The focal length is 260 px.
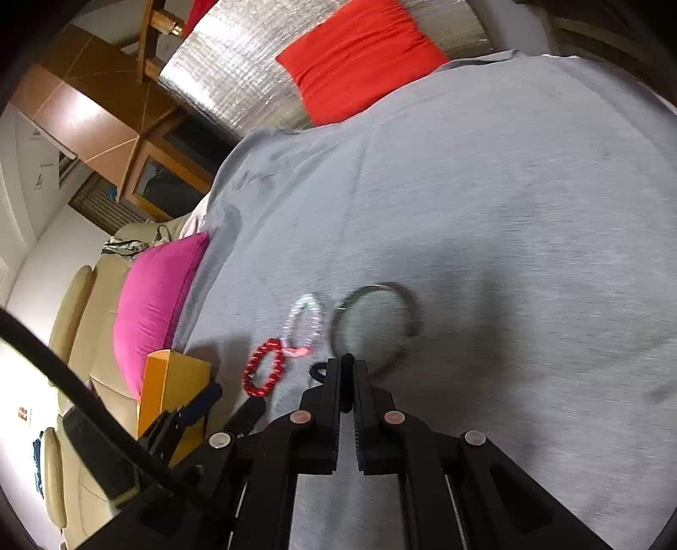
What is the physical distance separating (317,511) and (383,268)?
182 millimetres

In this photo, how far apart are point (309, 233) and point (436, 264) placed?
6.69 inches

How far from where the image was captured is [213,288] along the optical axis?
43.9 cm

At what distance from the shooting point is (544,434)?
81 millimetres

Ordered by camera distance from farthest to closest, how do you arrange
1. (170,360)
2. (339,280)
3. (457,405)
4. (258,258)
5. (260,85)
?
(260,85) → (258,258) → (170,360) → (339,280) → (457,405)

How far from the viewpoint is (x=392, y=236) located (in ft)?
0.659

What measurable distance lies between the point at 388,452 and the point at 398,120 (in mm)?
385

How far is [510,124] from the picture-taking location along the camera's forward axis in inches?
6.69

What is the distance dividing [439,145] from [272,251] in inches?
9.50

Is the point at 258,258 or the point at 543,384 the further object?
the point at 258,258

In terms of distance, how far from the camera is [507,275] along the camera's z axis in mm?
129

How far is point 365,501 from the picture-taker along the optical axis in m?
0.117

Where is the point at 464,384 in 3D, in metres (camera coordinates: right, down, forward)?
(0.063, 0.046, 0.120)

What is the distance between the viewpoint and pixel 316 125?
1.858ft

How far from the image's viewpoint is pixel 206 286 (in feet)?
1.504

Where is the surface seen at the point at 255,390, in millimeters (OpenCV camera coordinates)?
(-82, 87, 224)

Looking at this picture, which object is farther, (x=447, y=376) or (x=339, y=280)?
(x=339, y=280)

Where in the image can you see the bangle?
[375,323]
